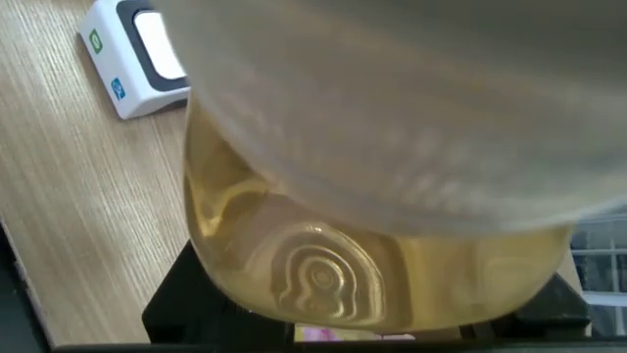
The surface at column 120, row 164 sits 30.5 centimeters from the camera.
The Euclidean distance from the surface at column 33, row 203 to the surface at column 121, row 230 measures 6.9 centimeters.
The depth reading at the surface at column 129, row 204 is 30.4 centimeters.
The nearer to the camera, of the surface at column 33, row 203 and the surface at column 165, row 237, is the surface at column 33, row 203.
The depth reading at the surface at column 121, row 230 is 29.5 centimeters.
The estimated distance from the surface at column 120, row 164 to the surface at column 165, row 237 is 8.4 centimeters.
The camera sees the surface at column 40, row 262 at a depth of 25.1 centimeters.
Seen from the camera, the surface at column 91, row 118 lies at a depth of 29.6 centimeters.
